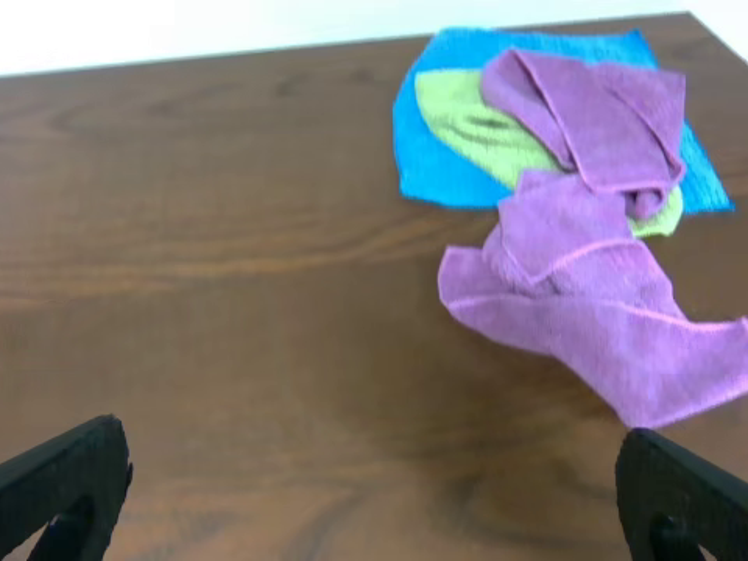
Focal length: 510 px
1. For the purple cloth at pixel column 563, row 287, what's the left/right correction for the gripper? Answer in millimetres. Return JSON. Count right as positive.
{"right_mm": 138}
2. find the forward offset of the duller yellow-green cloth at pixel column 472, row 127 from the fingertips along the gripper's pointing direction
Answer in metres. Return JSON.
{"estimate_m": 0.43}
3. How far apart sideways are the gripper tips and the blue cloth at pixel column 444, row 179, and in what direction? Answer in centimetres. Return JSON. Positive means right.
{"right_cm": 7}
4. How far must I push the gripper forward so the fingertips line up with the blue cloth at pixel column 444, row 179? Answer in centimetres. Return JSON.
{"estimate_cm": 39}
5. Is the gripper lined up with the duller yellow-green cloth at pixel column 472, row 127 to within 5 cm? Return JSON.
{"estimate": false}
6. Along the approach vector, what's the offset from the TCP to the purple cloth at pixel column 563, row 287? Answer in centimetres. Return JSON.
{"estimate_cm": 26}
